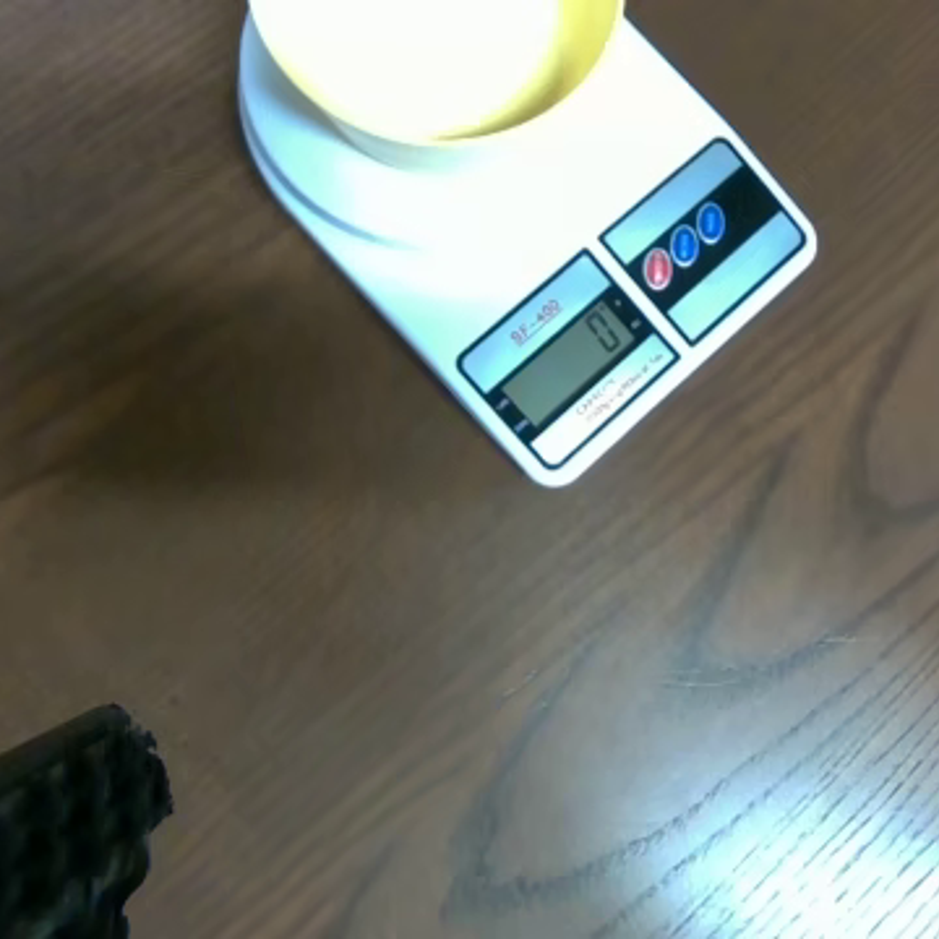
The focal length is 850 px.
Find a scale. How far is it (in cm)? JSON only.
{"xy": [567, 262], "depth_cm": 32.0}
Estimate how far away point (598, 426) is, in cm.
31.8
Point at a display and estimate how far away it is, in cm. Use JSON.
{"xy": [596, 340], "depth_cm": 32.0}
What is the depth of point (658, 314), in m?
0.325
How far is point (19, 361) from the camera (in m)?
0.318
